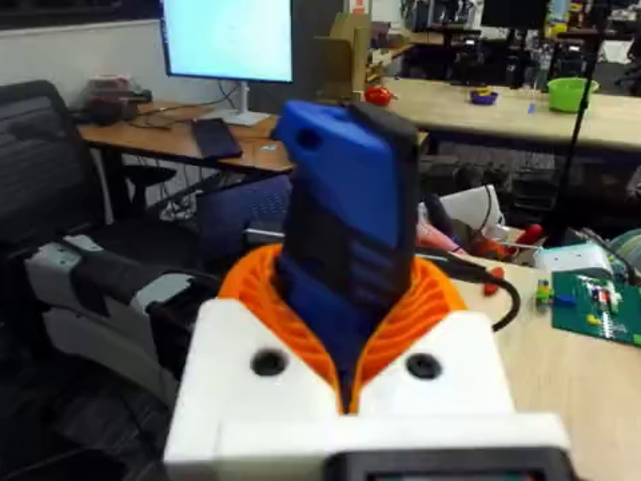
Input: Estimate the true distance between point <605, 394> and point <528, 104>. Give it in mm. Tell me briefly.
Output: From point <605, 394> to point <528, 104> it is 2112 mm.
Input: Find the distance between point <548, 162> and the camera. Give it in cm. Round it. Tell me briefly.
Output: The distance between the lens and point <548, 162> is 315 cm.
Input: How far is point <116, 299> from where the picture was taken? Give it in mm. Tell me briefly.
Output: The depth of point <116, 299> is 433 mm.
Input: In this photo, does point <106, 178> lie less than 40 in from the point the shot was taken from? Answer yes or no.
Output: no
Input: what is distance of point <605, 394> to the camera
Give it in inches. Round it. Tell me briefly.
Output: From where the picture was taken, point <605, 394> is about 23 in away.
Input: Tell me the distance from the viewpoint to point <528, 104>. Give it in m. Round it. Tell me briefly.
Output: Relative to the camera, point <528, 104> sits at a depth of 2.39 m.
